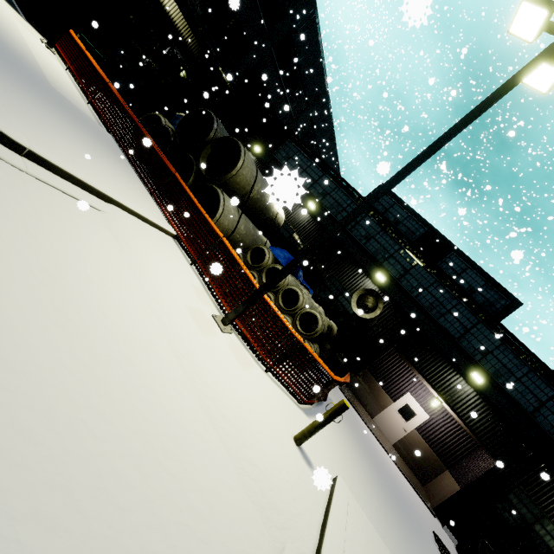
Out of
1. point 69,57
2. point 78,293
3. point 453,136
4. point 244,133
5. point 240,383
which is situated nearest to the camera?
point 78,293

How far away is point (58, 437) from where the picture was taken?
2.31m

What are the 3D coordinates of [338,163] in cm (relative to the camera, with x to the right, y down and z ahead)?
(809, -1509, 3672)

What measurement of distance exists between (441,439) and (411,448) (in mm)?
1575

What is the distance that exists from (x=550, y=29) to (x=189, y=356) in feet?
33.2

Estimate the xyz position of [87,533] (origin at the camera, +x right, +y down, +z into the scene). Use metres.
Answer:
(-1.39, 1.89, 2.04)

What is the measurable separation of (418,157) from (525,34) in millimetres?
3951

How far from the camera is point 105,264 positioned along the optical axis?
4594 mm

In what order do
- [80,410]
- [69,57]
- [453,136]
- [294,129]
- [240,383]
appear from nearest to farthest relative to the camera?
[80,410], [240,383], [453,136], [69,57], [294,129]

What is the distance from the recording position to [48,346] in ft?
9.09

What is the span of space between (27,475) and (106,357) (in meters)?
1.41

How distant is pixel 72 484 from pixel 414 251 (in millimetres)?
15590

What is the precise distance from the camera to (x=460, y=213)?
152 inches

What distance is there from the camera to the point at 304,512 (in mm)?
4203

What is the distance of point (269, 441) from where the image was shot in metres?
4.82

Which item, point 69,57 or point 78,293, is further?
point 69,57

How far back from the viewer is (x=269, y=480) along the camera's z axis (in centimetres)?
405

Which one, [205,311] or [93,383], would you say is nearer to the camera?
[93,383]

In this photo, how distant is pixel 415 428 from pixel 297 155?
1745 cm

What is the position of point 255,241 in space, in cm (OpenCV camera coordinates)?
(-101, -167, 1317)

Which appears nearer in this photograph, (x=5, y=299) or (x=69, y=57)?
(x=5, y=299)

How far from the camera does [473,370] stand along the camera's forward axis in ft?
41.7

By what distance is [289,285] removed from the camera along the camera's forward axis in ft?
33.8
